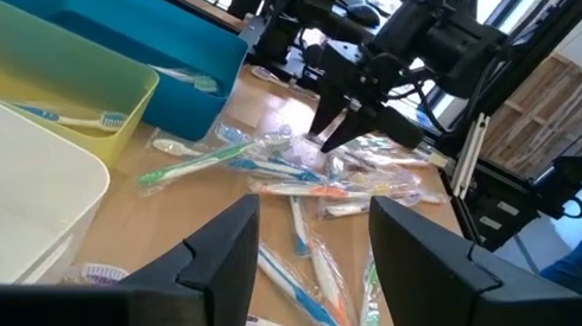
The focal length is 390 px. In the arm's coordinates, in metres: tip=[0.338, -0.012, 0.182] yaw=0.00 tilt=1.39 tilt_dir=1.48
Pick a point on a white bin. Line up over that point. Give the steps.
White bin: at (1, 187)
Going straight down, the gripper lands: below the picture
Offset right in the picture: about -0.137 m
Offset up in the picture: about 0.122 m
Picture right, in the arm's axes = (cos(yaw), sin(yaw)) = (cos(0.00), sin(0.00)) = (1.000, 0.000)
Picture up, in the arm's axes = (-sin(yaw), cos(yaw)) = (0.000, 1.000)
Move = offset right * picture right + offset up * picture up = -0.137 * (1.000, 0.000) + 0.122 * (0.000, 1.000) = (-0.137, 0.122) m
New position = tip + move = (0.338, -0.012) + (-0.137, 0.122) = (0.201, 0.110) m
Distance to move = sqrt((-0.137)^2 + 0.122^2) = 0.183 m
Already lined up (within 0.02 m)? 0.183 >= 0.02, so no
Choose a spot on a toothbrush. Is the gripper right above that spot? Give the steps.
Toothbrush: at (272, 269)
Going straight down, the gripper lands: below the picture
Offset right in the picture: about 0.073 m
Offset up in the picture: about 0.141 m
Picture right, in the arm's axes = (cos(yaw), sin(yaw)) = (cos(0.00), sin(0.00)) = (1.000, 0.000)
Picture up, in the arm's axes = (-sin(yaw), cos(yaw)) = (0.000, 1.000)
Move = offset right * picture right + offset up * picture up = 0.073 * (1.000, 0.000) + 0.141 * (0.000, 1.000) = (0.073, 0.141) m
New position = tip + move = (0.338, -0.012) + (0.073, 0.141) = (0.411, 0.129) m
Distance to move = sqrt(0.073^2 + 0.141^2) = 0.159 m
Lined up (within 0.02 m)? 0.159 >= 0.02, so no
